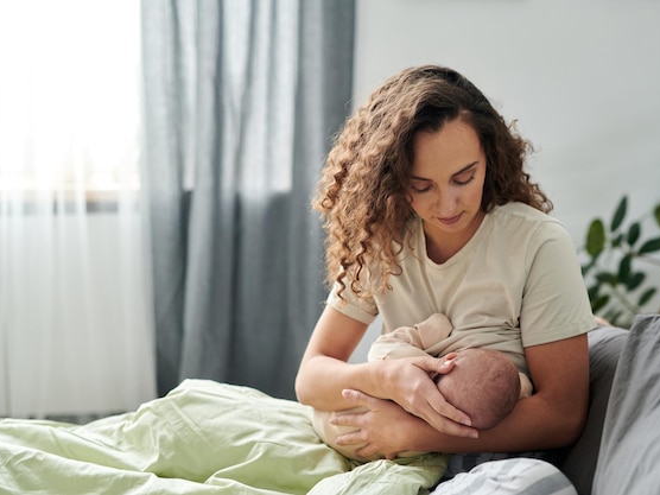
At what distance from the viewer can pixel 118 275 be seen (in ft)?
9.95

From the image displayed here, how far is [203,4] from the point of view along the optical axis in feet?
9.52

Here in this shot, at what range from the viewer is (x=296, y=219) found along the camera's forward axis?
121 inches

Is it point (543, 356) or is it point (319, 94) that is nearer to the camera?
point (543, 356)

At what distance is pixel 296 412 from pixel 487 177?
0.62m

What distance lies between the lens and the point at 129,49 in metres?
2.92

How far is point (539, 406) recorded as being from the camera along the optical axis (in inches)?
60.4

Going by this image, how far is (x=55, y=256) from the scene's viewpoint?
298cm

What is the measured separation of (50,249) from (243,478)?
164 cm

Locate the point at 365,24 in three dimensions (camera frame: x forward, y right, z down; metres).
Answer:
(3.07, 0.12, -0.76)

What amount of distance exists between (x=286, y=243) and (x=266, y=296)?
19cm

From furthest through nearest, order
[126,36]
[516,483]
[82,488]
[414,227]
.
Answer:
1. [126,36]
2. [414,227]
3. [82,488]
4. [516,483]

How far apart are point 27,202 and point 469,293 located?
5.96 ft

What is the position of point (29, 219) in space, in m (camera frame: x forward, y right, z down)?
(2.95, -0.99, -0.09)

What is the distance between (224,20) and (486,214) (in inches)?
61.7

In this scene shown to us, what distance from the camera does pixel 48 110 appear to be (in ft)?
9.51

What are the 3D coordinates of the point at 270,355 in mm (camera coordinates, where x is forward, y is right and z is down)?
(3136, -210, 378)

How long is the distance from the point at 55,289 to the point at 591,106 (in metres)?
2.00

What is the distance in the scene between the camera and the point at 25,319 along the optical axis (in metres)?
2.98

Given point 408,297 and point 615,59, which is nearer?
point 408,297

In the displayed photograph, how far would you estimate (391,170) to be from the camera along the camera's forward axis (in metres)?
1.56

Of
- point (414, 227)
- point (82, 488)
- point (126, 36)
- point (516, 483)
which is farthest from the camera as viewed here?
point (126, 36)

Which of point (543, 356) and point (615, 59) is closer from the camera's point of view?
point (543, 356)
